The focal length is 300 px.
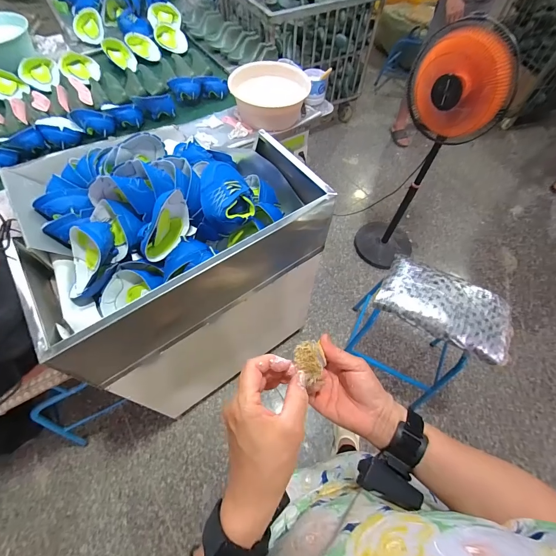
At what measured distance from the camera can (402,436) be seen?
35.3 centimetres

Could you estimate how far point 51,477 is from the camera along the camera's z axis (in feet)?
4.046

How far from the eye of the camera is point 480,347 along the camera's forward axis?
0.882 metres

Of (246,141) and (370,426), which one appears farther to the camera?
(246,141)

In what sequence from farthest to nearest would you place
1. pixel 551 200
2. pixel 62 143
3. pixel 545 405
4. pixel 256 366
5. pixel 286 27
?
pixel 551 200 → pixel 286 27 → pixel 545 405 → pixel 62 143 → pixel 256 366

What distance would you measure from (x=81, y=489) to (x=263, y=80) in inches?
69.87

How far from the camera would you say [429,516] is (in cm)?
26.4

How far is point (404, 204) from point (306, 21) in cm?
122.4

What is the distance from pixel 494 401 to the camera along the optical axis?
1421 mm

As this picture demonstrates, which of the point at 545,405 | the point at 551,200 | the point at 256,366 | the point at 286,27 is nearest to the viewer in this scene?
the point at 256,366

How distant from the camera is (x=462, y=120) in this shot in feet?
3.296

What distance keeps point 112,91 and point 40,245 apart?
0.969 m

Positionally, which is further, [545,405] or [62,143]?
[545,405]

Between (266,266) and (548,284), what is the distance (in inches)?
70.20

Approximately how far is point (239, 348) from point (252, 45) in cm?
152.2

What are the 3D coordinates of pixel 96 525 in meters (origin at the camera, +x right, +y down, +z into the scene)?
(-0.685, 0.936, 1.149)

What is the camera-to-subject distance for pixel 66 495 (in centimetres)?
120.1

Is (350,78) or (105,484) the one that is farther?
(350,78)

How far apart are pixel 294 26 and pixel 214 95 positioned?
830 mm

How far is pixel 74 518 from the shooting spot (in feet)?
3.827

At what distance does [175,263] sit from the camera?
2.343 feet

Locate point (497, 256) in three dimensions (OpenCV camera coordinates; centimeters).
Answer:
(136.1, -13.3, 188.2)

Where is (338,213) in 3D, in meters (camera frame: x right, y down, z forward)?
(0.407, -0.436, 2.058)
